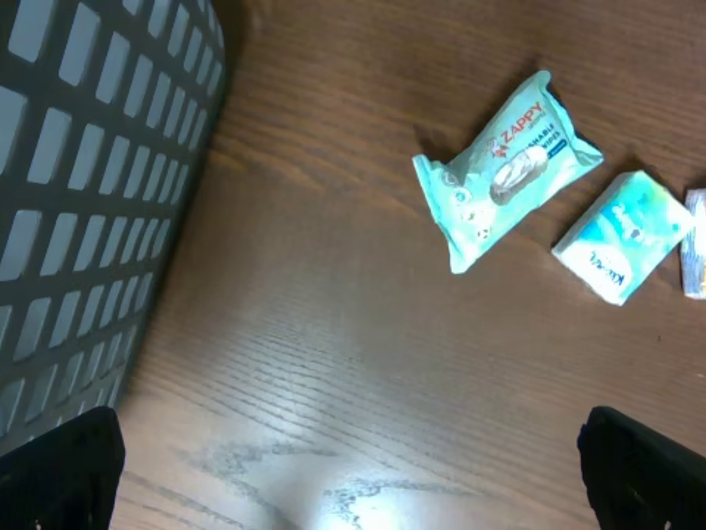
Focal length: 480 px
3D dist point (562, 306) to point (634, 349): 5.8 centimeters.
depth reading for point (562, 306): 33.7 centimeters.
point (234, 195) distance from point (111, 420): 26.9 centimeters.
